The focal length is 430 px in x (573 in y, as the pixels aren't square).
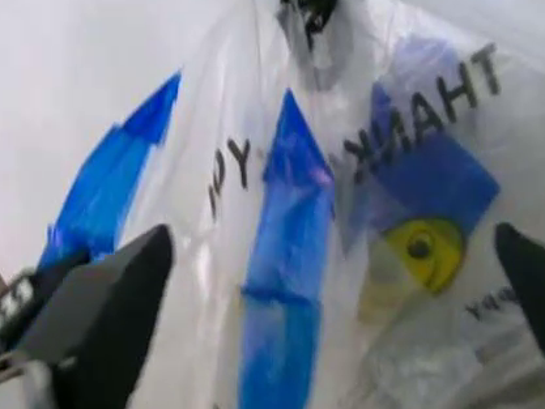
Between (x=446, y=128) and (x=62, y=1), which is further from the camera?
(x=62, y=1)

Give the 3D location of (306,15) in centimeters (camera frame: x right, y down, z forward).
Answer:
(3.0, -12.2, 37.0)

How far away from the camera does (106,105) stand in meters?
0.570

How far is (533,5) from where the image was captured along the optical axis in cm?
32.5

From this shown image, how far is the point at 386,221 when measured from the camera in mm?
364

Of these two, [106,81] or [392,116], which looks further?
[106,81]

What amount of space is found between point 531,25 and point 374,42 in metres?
0.121

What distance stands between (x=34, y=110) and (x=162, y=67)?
0.256 meters

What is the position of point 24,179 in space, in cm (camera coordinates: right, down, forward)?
(-40.2, -3.0, 70.1)

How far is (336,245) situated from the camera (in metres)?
0.380

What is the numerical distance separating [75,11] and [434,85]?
0.444 metres

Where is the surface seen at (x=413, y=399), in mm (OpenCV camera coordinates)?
(127, 131, 366)

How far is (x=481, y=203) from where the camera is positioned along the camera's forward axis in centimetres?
34.3

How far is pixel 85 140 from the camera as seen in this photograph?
607 millimetres

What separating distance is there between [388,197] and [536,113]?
4.81 inches

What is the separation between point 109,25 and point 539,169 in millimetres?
478

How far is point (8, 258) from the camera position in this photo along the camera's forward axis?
0.796 m

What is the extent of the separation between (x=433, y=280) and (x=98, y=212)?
0.886 feet

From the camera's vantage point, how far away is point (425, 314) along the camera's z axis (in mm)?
364

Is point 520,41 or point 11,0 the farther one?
point 11,0

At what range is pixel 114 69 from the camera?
0.547m
